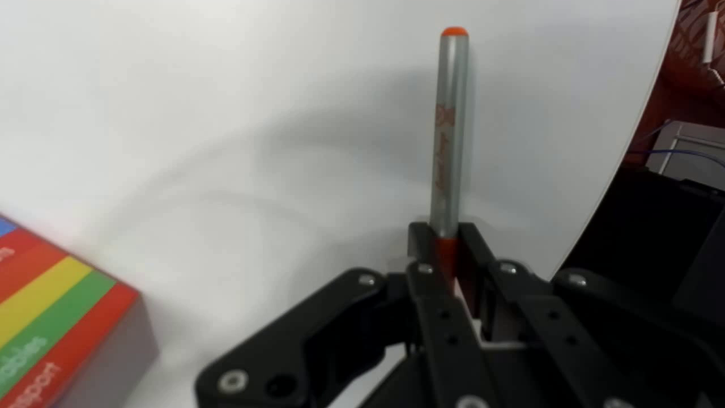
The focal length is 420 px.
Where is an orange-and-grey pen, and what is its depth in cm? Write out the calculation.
Location: (454, 35)
Opposite edges: (433, 153), (462, 155)
Apparent span = √((462 - 433)² + (155 - 153)²) = 29 px
Real span ≈ 1.1 cm
Distance from the camera = focal length · real span / apparent span = 420 · 1.1 / 29 = 15.9 cm
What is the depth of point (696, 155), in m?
0.844
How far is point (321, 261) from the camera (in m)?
0.183
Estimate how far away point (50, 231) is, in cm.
16.7
